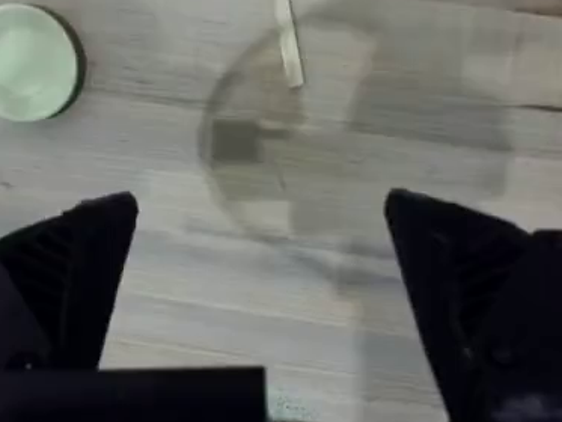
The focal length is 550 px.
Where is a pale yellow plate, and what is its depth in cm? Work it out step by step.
Position in the image: (20, 50)
Edges: (21, 5), (21, 121)
Apparent span = 121 − 5 = 116 px
Actual span ≈ 7.8 cm
Distance from the camera = focal length × actual span / apparent span = 550 × 7.8 / 116 = 37.0 cm
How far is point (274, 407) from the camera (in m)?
0.429
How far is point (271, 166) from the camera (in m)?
0.388
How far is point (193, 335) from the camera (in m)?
0.421
